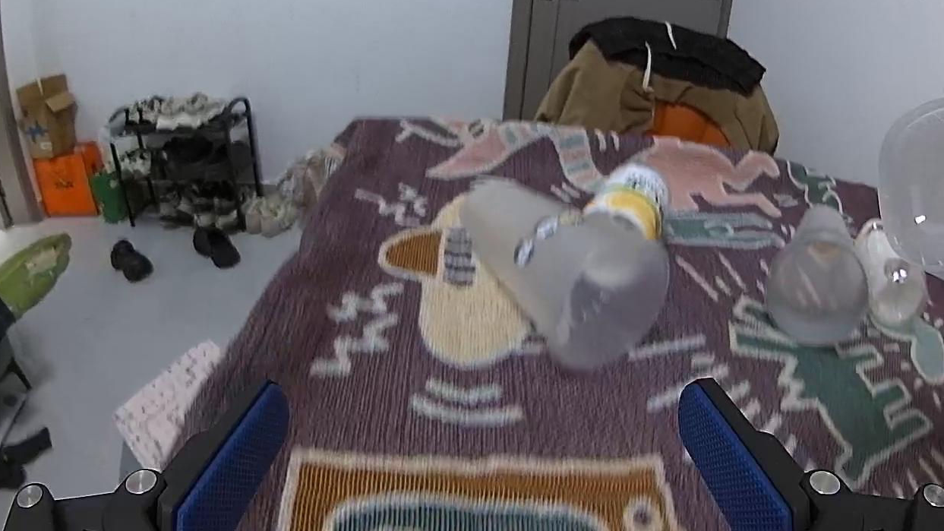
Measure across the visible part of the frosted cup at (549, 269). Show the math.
Real span ~ 7.6 cm
Edge pixels: (513, 298), (616, 219)
Span in pixels = sqrt((616 - 513)**2 + (298 - 219)**2) = 130 px
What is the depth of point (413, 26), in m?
1.578
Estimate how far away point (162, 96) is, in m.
1.609
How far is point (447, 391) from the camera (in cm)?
24.7
